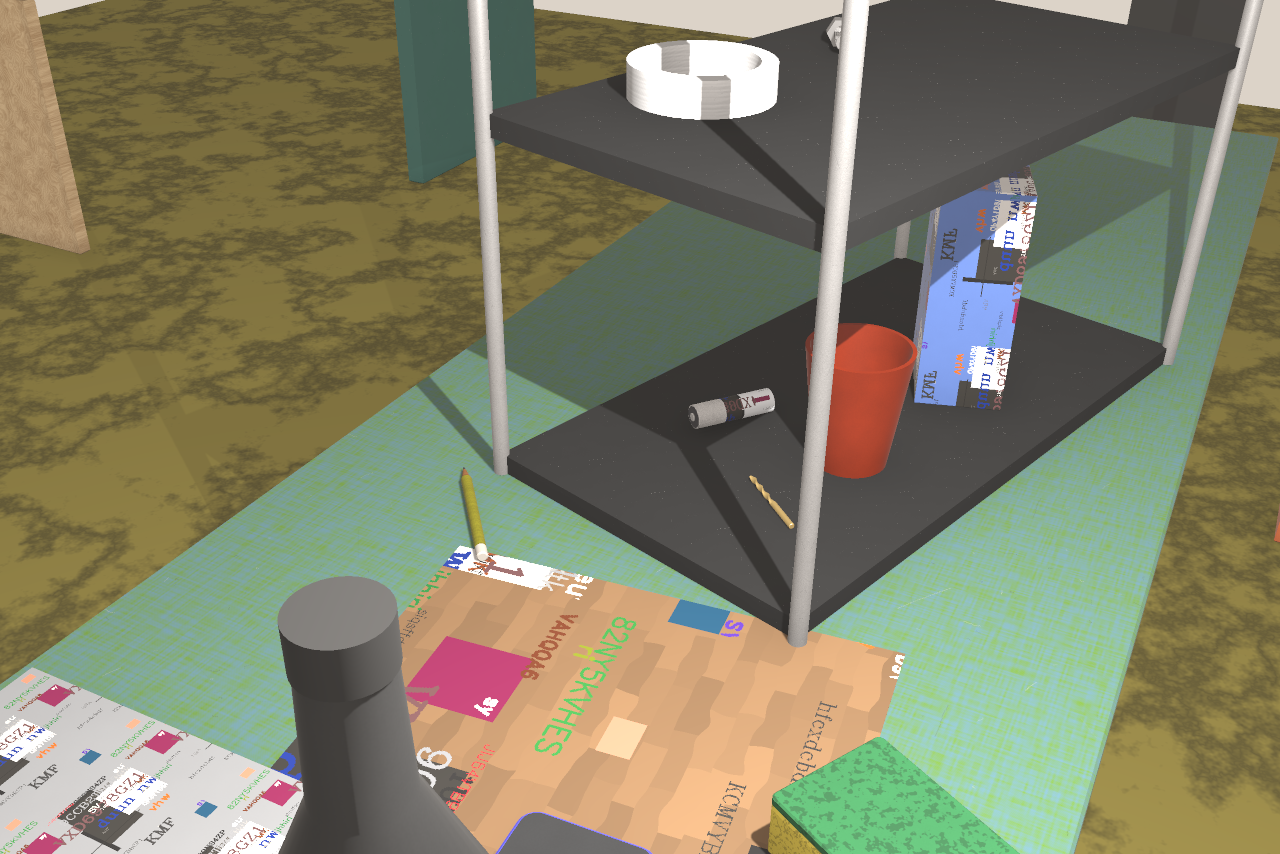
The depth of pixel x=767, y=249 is 130.4 centimetres.
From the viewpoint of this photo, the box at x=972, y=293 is 95.2 centimetres away.
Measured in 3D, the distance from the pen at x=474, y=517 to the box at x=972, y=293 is 39.8 centimetres.
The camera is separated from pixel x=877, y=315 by 114.0 centimetres.
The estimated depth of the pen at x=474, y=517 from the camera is 87.9 centimetres.
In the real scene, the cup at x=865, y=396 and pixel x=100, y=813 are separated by 52.2 centimetres, point to point.
